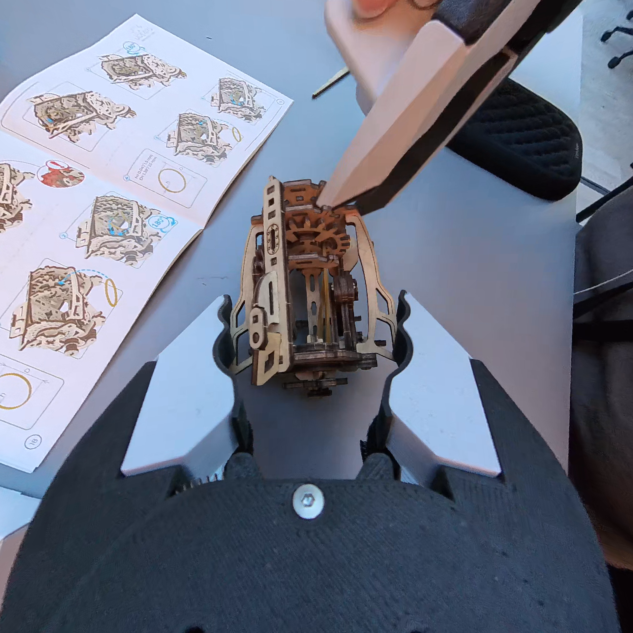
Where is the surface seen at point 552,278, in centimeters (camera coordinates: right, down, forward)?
(21.4, -3.5, 24.1)

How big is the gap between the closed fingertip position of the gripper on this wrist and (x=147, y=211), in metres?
0.120

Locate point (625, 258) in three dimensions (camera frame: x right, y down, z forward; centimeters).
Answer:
(25.4, -4.8, 21.8)

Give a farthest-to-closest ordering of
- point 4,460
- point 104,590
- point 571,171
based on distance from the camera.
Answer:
point 571,171, point 4,460, point 104,590

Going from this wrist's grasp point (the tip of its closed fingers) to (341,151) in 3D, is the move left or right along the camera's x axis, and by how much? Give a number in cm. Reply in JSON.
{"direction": "right", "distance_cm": 2.2}

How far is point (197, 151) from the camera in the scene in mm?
189

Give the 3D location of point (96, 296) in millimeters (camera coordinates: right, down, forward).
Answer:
(-122, -11, 147)

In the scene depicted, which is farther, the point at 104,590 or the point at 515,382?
the point at 515,382

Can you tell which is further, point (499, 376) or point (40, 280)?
point (499, 376)

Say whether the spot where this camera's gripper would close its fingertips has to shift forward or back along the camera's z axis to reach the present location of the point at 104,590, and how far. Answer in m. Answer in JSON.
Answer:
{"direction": "back", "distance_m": 0.112}

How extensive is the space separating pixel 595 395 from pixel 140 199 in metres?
0.354

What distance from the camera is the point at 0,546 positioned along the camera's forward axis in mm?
92

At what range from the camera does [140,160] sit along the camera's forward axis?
6.98 inches

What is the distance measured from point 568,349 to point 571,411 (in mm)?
49

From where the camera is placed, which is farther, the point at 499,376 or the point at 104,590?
the point at 499,376

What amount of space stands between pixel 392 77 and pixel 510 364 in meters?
0.205

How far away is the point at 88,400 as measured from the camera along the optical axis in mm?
137

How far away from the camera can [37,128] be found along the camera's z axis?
168mm

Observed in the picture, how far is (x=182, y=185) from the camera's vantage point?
0.588 feet

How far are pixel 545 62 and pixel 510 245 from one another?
33.0 cm

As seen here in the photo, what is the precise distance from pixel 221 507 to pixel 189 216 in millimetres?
176

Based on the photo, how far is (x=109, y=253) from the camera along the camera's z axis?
154 mm

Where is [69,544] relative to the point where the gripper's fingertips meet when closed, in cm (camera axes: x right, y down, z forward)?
(-4.4, 5.6, -10.5)

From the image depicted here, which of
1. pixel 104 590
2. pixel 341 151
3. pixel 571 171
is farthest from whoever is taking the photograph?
pixel 571 171

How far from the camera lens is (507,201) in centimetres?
25.9

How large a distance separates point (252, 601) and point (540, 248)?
0.321 metres

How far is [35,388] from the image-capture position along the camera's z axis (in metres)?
0.132
